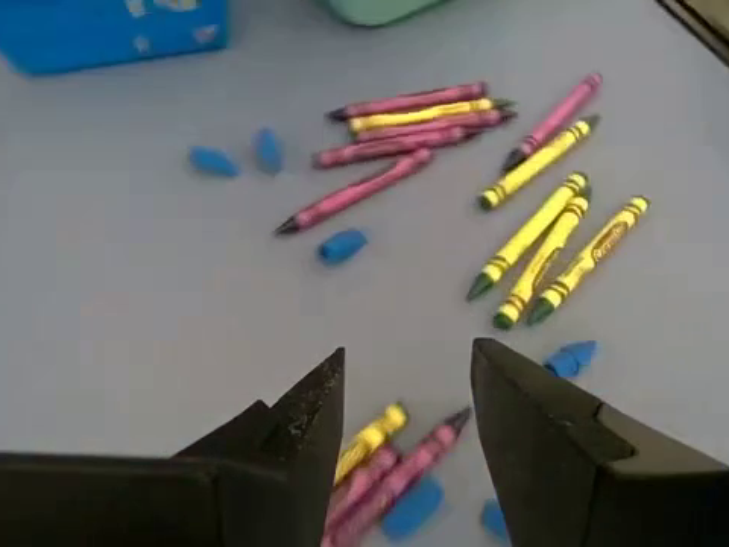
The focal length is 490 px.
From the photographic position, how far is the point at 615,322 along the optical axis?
0.216m

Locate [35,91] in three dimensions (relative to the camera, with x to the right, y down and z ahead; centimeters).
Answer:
(-19.7, -10.9, 28.7)

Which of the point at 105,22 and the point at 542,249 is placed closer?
the point at 542,249

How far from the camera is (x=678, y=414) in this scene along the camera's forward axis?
0.198 metres

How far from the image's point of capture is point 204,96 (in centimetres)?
28.5

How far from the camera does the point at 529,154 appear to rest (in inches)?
10.12

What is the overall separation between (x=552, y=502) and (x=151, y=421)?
171mm

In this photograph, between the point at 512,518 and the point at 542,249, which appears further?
the point at 542,249

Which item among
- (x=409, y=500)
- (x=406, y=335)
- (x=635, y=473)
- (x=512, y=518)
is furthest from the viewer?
(x=406, y=335)

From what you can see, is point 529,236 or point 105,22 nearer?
point 529,236

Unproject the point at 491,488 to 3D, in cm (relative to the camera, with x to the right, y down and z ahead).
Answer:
(4.7, 8.1, 18.4)

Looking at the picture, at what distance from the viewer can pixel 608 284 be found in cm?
22.6

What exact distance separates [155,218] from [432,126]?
0.151 m

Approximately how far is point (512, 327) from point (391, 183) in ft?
0.309

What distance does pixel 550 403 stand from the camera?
0.243ft

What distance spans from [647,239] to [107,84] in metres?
0.310

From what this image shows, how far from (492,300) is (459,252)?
28 mm

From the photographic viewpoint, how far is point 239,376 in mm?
204

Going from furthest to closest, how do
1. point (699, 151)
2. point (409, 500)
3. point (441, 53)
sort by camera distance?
point (441, 53)
point (699, 151)
point (409, 500)

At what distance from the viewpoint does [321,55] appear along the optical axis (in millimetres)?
302

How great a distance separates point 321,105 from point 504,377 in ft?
0.760

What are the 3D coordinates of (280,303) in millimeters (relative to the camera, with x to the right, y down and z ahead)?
(-38, 13, 221)

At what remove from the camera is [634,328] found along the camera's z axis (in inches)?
8.48
